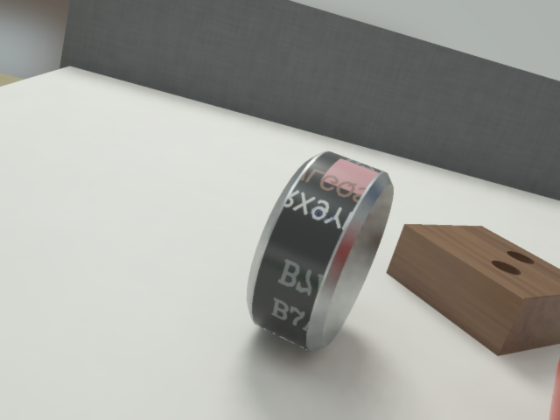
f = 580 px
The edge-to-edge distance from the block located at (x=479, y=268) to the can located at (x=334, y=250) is 6.3 cm.
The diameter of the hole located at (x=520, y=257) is 1.7 cm.
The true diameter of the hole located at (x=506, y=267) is 1.7 cm.
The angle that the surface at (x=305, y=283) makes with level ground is 89 deg.
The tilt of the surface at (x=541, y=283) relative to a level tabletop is 0 deg.
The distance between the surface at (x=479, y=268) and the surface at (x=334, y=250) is 13.8 cm.
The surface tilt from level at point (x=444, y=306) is 90 deg.
